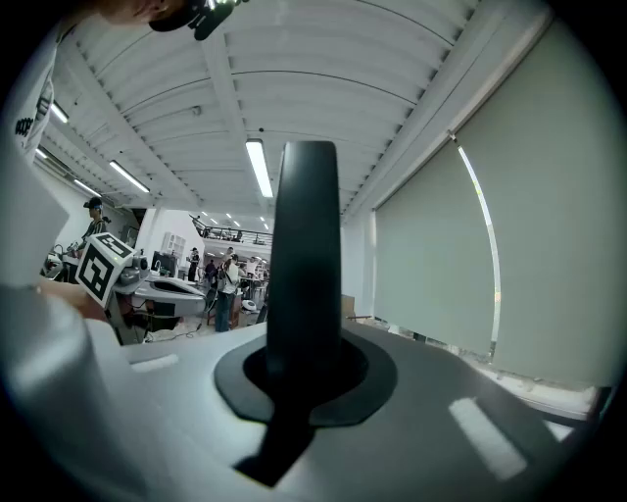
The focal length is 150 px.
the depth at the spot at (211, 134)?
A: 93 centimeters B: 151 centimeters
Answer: B: 151 centimeters
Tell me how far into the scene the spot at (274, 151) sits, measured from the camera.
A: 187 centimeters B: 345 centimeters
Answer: A: 187 centimeters
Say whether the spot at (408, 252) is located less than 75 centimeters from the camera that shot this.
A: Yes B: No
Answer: B: No
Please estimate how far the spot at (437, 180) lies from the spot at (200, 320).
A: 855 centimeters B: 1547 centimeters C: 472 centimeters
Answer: C: 472 centimeters
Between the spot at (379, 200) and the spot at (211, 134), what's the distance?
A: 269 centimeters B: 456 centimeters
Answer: A: 269 centimeters
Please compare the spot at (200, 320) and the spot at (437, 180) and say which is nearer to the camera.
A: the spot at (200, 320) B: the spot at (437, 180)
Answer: B: the spot at (437, 180)
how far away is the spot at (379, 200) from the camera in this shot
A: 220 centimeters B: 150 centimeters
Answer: A: 220 centimeters
